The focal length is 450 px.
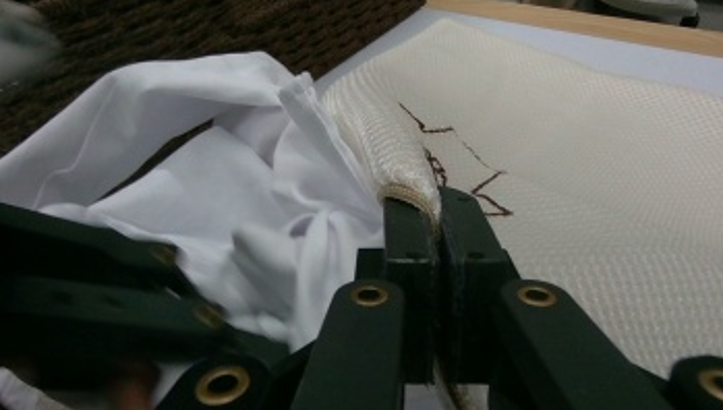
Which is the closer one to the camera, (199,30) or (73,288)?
(73,288)

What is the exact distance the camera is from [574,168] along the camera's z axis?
0.25 m

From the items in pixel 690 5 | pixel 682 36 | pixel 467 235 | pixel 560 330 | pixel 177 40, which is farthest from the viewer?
pixel 690 5

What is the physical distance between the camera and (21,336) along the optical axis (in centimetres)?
10.7

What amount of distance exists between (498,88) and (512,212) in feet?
0.40

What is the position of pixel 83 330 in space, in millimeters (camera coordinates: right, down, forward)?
(-66, 30, 112)

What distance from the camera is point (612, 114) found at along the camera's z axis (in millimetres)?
274

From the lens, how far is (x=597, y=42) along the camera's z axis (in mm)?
349

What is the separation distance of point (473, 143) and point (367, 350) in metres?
0.24

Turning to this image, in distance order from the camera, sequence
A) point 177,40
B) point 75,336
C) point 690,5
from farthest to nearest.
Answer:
point 690,5 → point 177,40 → point 75,336

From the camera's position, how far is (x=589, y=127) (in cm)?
27.0

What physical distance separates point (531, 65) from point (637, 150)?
0.11 m

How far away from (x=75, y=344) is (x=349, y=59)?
325 mm

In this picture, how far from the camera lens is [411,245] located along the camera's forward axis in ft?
0.27

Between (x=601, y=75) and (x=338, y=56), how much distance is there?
0.20 metres

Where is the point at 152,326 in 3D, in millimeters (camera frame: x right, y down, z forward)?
(-52, 30, 115)

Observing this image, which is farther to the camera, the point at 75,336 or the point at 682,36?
the point at 682,36

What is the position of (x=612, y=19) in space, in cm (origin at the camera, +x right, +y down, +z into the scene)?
(22.9, -16.9, 39.1)

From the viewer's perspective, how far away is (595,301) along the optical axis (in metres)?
0.18

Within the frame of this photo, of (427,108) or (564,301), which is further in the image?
(427,108)

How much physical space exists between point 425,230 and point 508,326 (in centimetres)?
2.8

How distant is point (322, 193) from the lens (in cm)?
14.4

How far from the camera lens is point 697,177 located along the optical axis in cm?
22.9
